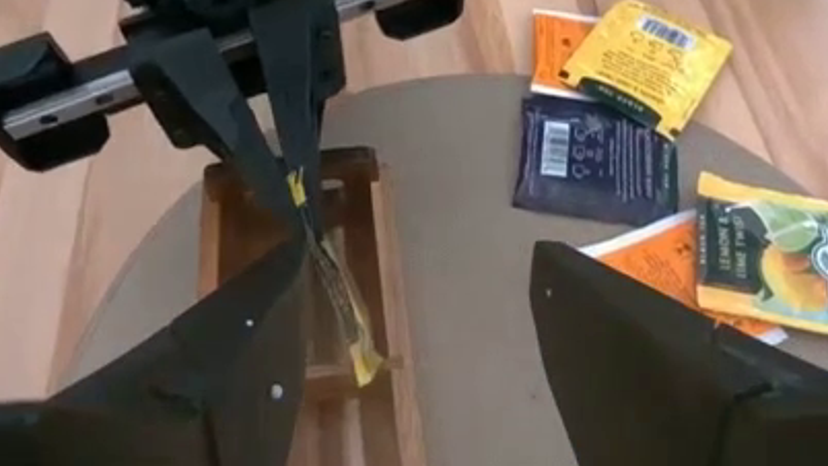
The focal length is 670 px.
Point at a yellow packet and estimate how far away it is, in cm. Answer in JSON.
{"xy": [643, 67], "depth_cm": 34.3}
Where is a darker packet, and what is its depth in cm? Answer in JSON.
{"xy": [598, 172], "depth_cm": 31.9}
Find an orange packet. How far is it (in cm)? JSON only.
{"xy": [561, 29], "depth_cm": 36.9}
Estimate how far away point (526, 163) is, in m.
0.32
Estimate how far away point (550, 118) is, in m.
0.34
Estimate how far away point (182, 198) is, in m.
0.33
